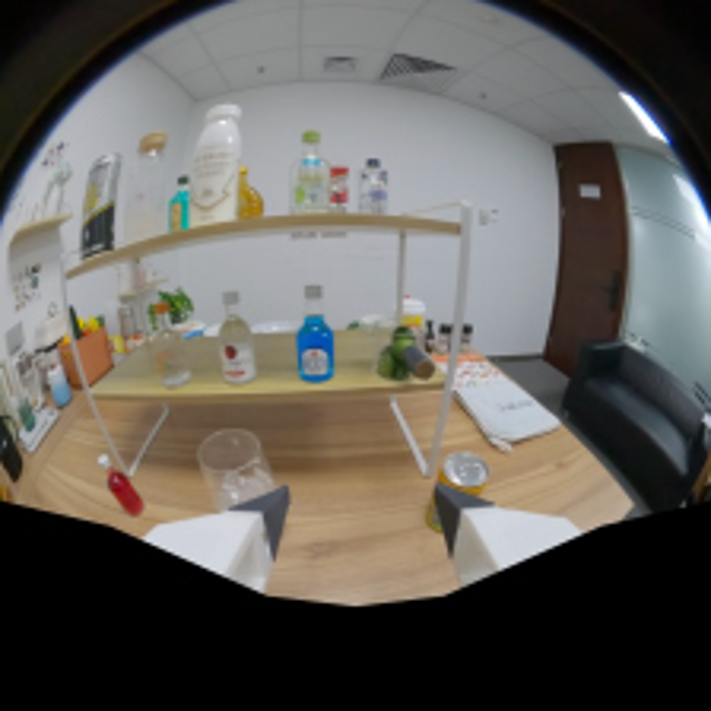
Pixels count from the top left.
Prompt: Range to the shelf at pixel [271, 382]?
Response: 0.293 m

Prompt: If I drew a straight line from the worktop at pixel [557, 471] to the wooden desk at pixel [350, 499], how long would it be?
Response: 0.338 m

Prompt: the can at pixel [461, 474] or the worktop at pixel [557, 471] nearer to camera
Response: the can

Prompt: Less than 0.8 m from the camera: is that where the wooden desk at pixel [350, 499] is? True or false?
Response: true

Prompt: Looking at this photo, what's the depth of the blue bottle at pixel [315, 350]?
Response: 0.277 m

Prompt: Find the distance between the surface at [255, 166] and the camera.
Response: 1.575 m

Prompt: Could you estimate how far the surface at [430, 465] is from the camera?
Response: 0.352 m

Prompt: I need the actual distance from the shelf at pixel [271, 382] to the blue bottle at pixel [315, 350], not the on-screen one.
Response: 0.064 m

